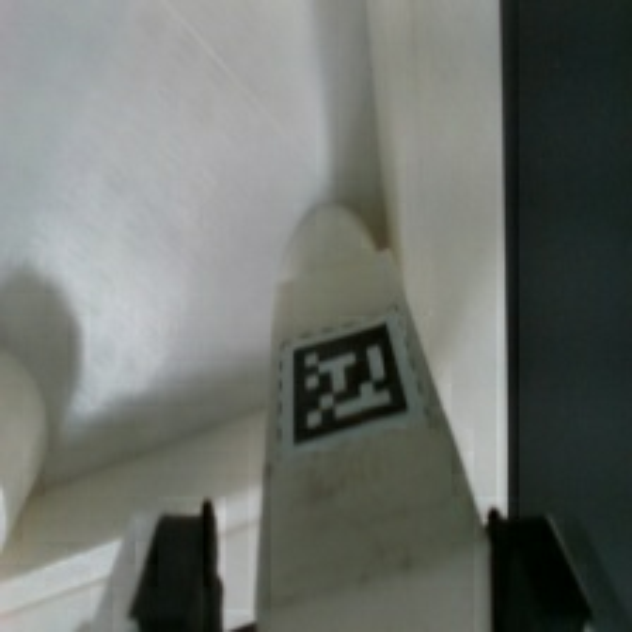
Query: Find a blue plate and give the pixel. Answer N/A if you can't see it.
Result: N/A
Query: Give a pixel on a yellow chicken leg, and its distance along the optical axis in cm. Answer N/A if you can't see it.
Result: N/A
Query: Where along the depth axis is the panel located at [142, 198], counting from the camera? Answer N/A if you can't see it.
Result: 13.6 centimeters
